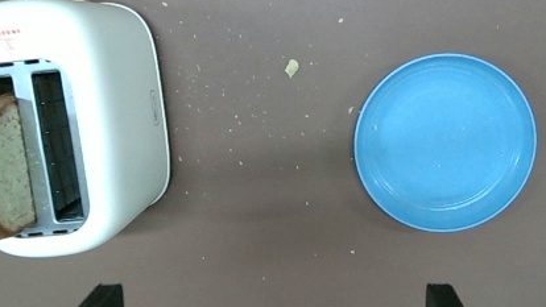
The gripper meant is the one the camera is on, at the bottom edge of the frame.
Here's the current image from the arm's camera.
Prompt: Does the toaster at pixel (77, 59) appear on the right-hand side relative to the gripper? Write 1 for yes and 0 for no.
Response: 0

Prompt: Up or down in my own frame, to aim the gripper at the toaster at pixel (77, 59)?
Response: up

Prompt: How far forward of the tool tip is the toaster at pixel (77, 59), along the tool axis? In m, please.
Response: 0.258 m

